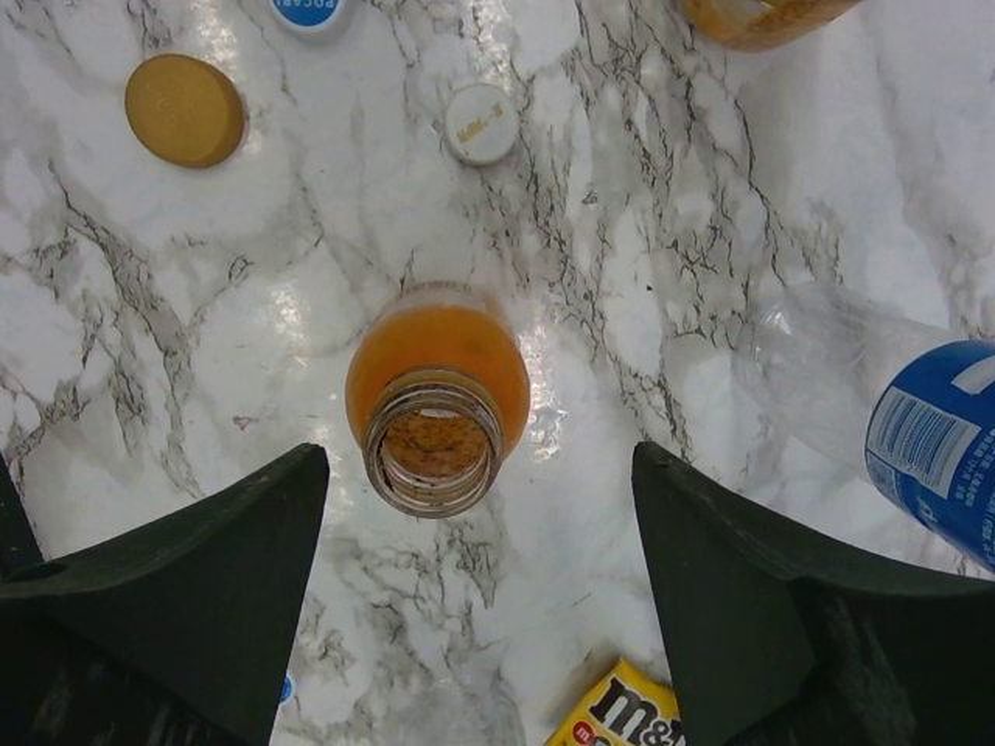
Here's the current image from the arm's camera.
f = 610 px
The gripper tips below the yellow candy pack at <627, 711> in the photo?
No.
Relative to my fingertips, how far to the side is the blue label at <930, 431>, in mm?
Right 127 mm.
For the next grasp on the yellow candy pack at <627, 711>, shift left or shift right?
Right.
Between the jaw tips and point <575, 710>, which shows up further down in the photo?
Point <575, 710>.
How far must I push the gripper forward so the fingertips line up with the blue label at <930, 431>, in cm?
1.6 cm.
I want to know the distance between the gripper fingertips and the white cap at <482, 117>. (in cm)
14.8 cm.
